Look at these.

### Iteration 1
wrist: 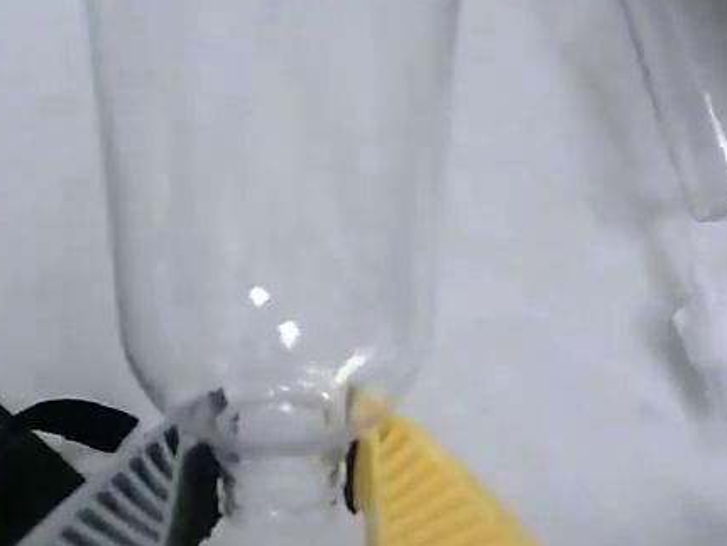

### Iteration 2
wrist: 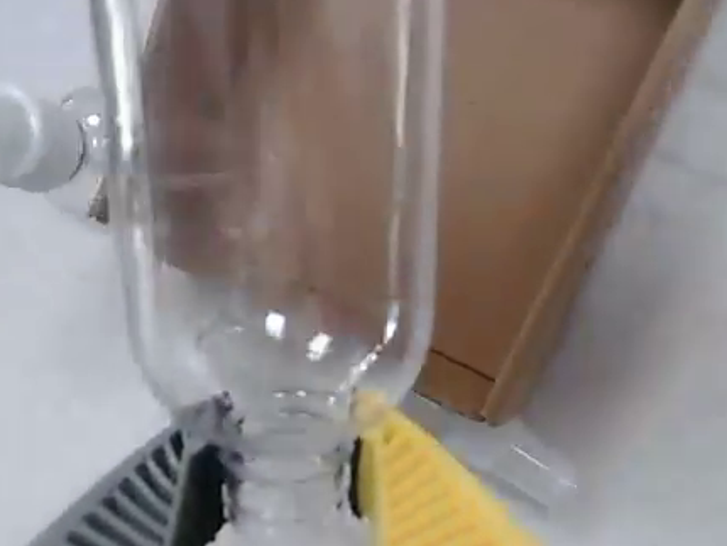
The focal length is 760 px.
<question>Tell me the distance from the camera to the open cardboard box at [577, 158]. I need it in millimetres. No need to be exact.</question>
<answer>247</answer>
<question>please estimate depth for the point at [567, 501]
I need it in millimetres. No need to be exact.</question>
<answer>245</answer>
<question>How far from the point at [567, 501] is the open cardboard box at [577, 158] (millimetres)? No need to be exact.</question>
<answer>108</answer>
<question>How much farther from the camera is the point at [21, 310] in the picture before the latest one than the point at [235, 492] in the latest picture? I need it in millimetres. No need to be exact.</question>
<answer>233</answer>
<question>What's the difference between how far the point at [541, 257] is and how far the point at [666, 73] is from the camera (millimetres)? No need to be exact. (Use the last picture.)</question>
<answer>59</answer>
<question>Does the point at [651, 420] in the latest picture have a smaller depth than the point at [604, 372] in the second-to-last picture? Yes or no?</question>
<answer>Yes.</answer>
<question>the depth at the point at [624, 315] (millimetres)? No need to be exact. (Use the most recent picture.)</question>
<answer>241</answer>
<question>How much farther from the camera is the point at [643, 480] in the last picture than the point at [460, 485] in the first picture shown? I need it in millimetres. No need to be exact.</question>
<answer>130</answer>
